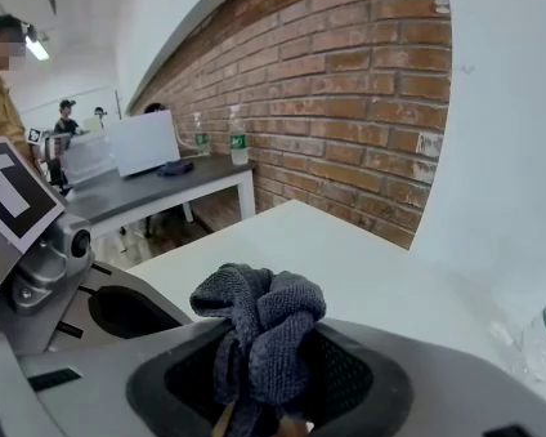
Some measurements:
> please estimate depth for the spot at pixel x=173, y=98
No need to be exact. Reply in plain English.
The depth is 110 centimeters.
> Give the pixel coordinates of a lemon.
This photo doesn't show any lemon.
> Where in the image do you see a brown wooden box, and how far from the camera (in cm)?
The camera can't see the brown wooden box from here.
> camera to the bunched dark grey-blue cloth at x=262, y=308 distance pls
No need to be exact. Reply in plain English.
Its depth is about 8 centimeters.
